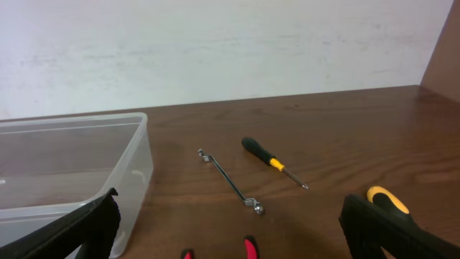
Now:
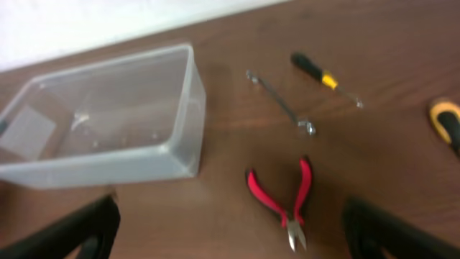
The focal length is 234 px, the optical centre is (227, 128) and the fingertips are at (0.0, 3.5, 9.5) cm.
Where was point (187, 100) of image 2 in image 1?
[128, 160]
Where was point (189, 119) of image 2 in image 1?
[127, 190]
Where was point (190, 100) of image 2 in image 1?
[133, 164]
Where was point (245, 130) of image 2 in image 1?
[189, 206]
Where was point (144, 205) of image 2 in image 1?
out of view
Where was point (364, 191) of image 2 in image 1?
out of view
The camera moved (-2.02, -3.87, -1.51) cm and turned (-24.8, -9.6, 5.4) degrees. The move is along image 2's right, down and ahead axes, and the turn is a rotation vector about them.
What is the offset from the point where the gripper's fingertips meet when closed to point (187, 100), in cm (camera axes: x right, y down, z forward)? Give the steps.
Match in image 1: (128, 160)
Lens distortion: small
Corrected for the turn = (128, 160) rotated by (24.8, 9.6, -5.4) degrees = (168, 65)
Disparity in y = 65 - 100 = -35 px
Pixels from centre = 65 - 128 = -63 px
Depth = (focal length * move down - pixels from centre * move ahead) / disparity = (234 * (-3.87) - (-63) * (-1.51)) / (-35) = (-905.58 - 95.13) / (-35) = -1000.71 / (-35) = 28.6 cm
Right of the camera = (x - centre x) * depth / focal length = (187 - 227) * 28.6 / 234 = -4.9 cm
Down from the camera = (y - centre y) * depth / focal length = (100 - 128) * 28.6 / 234 = -3.4 cm
From the fingertips = (right, down, depth) - fingertips = (-4.9, -3.4, 28.6) - (0.0, 3.5, 9.5) = (-4.9, -6.9, 19.1) cm
Between the fingers? no
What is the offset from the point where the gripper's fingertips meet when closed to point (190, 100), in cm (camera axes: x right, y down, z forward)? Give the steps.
Match in image 1: (133, 164)
Lens distortion: small
Corrected for the turn = (133, 164) rotated by (24.8, 9.6, -5.4) degrees = (174, 68)
Disparity in y = 68 - 100 = -32 px
Pixels from centre = 68 - 128 = -60 px
Depth = (focal length * move down - pixels from centre * move ahead) / disparity = (234 * (-3.87) - (-60) * (-1.51)) / (-32) = (-905.58 - 90.6) / (-32) = -996.18 / (-32) = 31.1 cm
Right of the camera = (x - centre x) * depth / focal length = (190 - 227) * 31.1 / 234 = -4.9 cm
Down from the camera = (y - centre y) * depth / focal length = (100 - 128) * 31.1 / 234 = -3.7 cm
From the fingertips = (right, down, depth) - fingertips = (-4.9, -3.7, 31.1) - (0.0, 3.5, 9.5) = (-4.9, -7.2, 21.6) cm
Between the fingers? no
